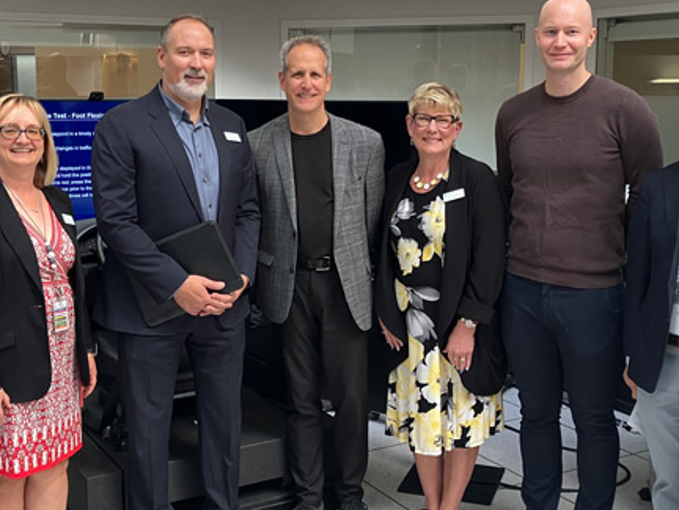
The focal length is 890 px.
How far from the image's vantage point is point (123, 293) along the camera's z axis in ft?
9.05

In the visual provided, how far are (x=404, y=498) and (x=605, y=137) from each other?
1673mm

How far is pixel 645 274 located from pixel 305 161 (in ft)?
3.72

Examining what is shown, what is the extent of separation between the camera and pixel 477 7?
5.87 m

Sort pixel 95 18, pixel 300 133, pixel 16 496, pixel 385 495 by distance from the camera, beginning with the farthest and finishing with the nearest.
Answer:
1. pixel 95 18
2. pixel 385 495
3. pixel 300 133
4. pixel 16 496

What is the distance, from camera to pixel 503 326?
9.85 feet

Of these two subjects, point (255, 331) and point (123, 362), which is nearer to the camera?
point (123, 362)

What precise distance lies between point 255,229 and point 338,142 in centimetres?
41

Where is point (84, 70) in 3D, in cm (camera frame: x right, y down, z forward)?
(-164, -119, 560)

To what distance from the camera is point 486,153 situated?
6.14 metres

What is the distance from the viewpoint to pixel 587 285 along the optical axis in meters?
2.78

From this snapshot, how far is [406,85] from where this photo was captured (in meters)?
6.23

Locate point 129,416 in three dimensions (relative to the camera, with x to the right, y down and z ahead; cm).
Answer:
(-68, 52, 284)

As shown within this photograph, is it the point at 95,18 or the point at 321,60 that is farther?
the point at 95,18

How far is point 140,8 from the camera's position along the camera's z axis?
5689mm

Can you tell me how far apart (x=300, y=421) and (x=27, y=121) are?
1.44 meters

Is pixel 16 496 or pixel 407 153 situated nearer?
pixel 16 496

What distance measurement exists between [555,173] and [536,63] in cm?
328

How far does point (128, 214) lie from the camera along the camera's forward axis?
8.81 ft

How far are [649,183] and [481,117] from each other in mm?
3582

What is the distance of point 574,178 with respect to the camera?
9.12 ft

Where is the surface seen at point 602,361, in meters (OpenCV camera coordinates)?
(0.81, 0.33, 2.83)

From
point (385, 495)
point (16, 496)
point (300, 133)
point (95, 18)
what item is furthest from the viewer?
point (95, 18)
